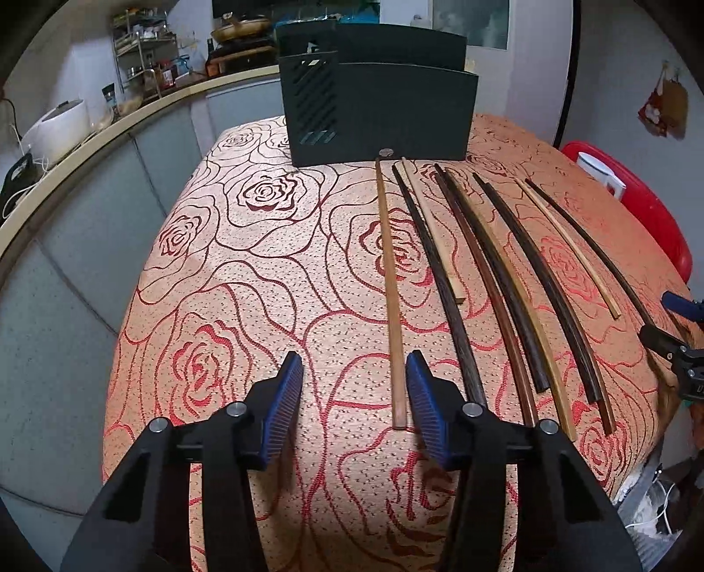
distance from camera to the desk at pixel [247, 281]?
16.6 centimeters
distance from camera to the brown chopstick at pixel [391, 290]?
15.8 centimeters
distance from camera to the chopsticks at pixel [506, 279]?
15.8 centimeters
distance from camera to the dark box at pixel [383, 110]?
23.1 centimeters
distance from camera to the surface at [555, 346]?
12.9 centimeters
distance from camera to the surface at [417, 97]?
22.1 centimeters
Work out how far the surface at [212, 372] is from the camera's viewpoint.
12.6 centimeters
I'd like the distance from the camera to the surface at [576, 225].
20.3 centimeters
